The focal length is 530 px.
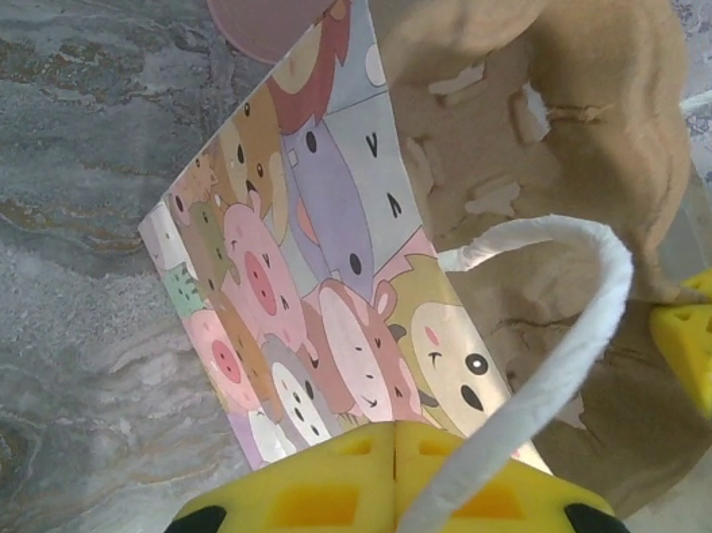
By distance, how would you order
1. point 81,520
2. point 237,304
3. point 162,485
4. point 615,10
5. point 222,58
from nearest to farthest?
point 615,10 → point 237,304 → point 81,520 → point 162,485 → point 222,58

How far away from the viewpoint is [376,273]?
145mm

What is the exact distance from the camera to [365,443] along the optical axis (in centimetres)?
8.2

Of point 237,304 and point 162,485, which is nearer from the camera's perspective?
point 237,304

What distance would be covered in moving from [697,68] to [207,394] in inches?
21.57

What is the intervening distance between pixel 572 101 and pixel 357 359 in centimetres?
11.0

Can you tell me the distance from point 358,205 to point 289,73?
44 millimetres

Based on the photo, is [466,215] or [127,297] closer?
[466,215]

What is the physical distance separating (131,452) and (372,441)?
283mm

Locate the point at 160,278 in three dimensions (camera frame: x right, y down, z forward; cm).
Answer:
(-12.5, 0.8, 34.5)

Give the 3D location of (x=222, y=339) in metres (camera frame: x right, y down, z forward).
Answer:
(-0.073, 0.040, 0.294)

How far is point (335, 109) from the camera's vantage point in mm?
137

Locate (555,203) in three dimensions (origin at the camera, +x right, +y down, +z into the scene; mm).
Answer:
(72, -23, 186)

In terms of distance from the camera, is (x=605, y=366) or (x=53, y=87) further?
(x=53, y=87)

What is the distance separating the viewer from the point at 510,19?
13.5 centimetres

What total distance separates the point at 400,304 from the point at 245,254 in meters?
0.100

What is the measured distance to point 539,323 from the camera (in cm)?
17.8

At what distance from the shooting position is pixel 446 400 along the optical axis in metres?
0.142

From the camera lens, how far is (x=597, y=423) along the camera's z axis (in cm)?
21.5

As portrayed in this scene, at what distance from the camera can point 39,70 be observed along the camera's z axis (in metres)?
0.327

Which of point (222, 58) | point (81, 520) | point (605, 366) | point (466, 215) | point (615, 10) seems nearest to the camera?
point (615, 10)

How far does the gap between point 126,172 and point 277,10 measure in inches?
5.99

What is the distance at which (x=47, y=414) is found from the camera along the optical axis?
298 mm
